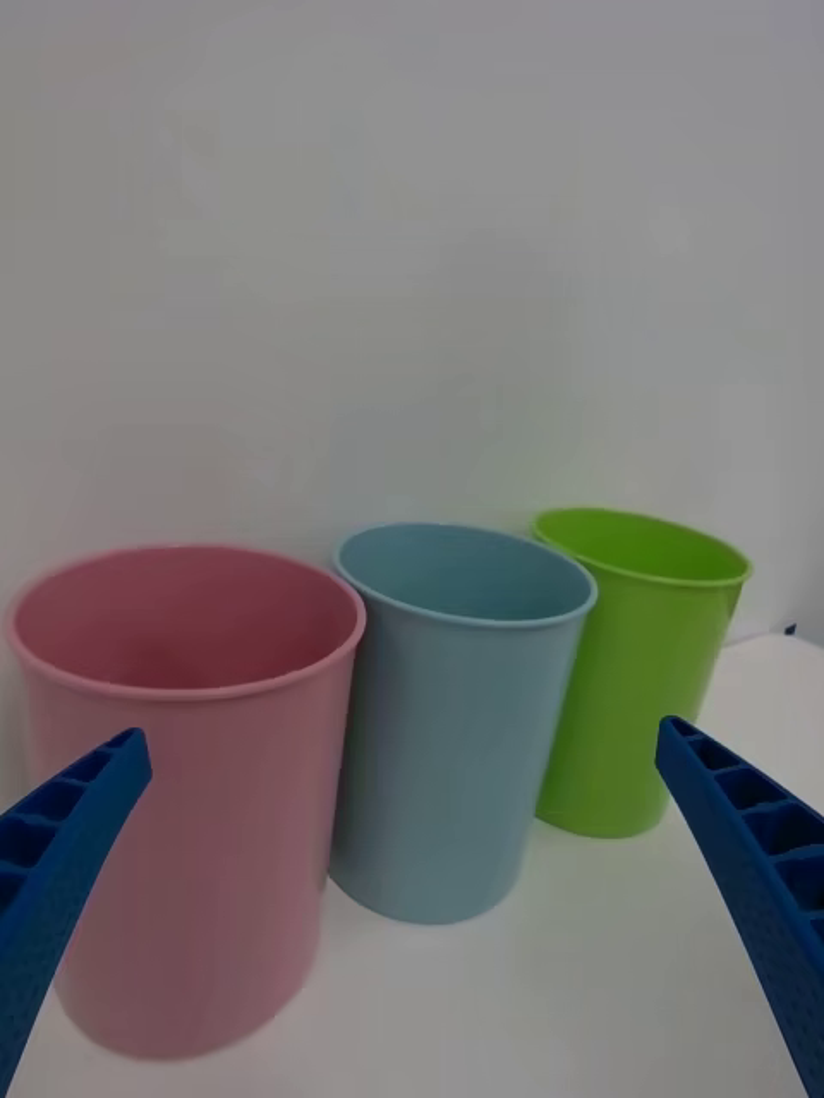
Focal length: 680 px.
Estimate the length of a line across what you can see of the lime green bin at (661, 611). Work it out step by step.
Physical span ~ 25.9 cm
Edges: (642, 516), (646, 830)
Apparent span = sqrt((646 - 642)**2 + (830 - 516)**2) = 314 px
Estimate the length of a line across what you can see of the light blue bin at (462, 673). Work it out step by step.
Physical span ~ 26.5 cm
Edges: (459, 917), (467, 526)
Apparent span = sqrt((467 - 459)**2 + (917 - 526)**2) = 391 px
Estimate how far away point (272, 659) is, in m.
0.416
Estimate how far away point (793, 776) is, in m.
0.634
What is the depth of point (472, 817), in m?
0.411
